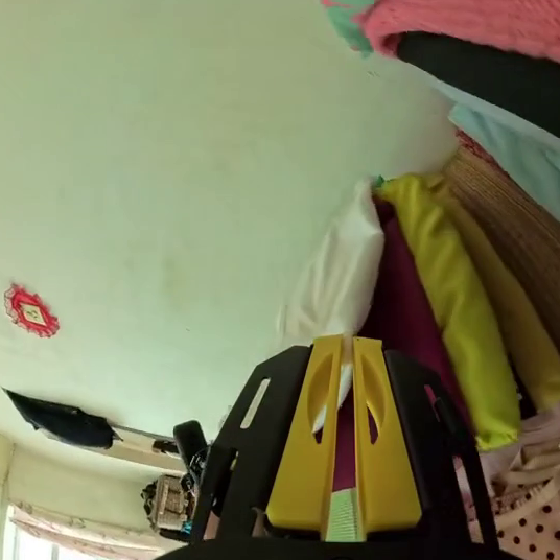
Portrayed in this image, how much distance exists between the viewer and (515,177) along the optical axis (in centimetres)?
24.8

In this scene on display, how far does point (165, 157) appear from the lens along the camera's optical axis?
57.2 centimetres

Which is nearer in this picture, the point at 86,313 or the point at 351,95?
the point at 351,95

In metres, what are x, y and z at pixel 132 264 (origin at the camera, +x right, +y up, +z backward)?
(-0.399, 0.054, -0.769)

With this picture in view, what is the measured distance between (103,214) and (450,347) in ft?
2.489

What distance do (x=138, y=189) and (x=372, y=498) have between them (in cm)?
70.7

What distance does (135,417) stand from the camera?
5.060 feet

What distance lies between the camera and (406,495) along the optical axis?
0.166 feet

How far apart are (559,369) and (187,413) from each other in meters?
1.594

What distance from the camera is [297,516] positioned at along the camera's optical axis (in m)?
0.051

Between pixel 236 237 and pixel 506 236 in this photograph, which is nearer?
pixel 506 236

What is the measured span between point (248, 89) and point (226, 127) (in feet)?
0.270

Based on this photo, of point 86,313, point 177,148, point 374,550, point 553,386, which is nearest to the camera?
point 374,550

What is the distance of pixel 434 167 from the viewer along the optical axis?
529mm

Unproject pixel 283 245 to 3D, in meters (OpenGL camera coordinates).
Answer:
(0.007, 0.082, -0.704)

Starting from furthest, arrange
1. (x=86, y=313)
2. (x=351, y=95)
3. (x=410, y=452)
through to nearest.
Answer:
(x=86, y=313), (x=351, y=95), (x=410, y=452)

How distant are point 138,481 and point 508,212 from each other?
13.213 ft

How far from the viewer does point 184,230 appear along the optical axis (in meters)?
0.691

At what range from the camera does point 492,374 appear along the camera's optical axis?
0.158 metres

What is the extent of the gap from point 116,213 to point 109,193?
2.11 inches

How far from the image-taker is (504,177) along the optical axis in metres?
0.362

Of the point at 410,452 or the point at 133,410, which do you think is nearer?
the point at 410,452

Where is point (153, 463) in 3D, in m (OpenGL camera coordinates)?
(-1.304, -1.630, -2.368)
